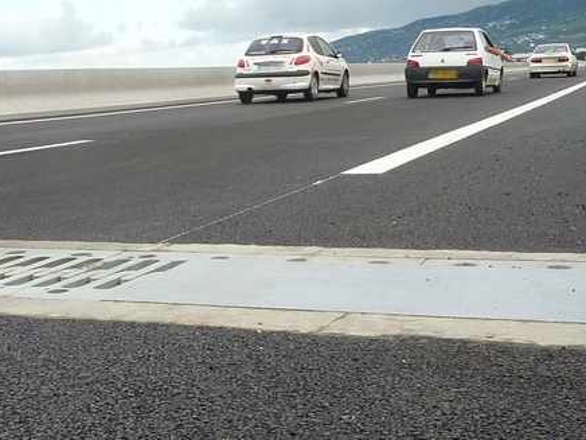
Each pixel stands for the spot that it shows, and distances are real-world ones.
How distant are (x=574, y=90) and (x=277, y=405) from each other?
19.9 metres

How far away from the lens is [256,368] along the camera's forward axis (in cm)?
244

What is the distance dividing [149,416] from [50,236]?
2541mm

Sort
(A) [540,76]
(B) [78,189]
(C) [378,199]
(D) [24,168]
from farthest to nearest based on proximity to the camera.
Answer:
1. (A) [540,76]
2. (D) [24,168]
3. (B) [78,189]
4. (C) [378,199]

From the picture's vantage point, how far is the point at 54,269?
366cm

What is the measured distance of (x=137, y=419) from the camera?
6.92 ft

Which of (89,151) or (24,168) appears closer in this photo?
(24,168)

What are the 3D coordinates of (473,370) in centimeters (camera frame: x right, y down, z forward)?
(41, 35, 239)

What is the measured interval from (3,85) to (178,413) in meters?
17.7

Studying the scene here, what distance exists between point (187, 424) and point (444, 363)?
0.69m

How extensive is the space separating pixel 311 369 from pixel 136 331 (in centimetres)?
60

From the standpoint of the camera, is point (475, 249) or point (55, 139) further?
point (55, 139)

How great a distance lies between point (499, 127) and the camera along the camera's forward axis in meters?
10.6

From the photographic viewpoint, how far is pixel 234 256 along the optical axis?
3783 millimetres

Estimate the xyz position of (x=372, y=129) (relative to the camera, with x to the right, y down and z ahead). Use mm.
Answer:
(841, -955, 10930)

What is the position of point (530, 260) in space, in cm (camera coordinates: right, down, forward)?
(81, 14, 356)

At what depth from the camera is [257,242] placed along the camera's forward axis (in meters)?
4.12

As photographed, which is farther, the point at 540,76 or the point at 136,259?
the point at 540,76

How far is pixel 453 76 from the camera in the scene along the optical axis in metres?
20.2

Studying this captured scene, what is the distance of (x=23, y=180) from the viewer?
6887 mm

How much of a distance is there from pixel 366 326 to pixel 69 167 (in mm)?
5393

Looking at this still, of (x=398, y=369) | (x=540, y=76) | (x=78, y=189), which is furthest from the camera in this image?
(x=540, y=76)

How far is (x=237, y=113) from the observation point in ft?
54.8
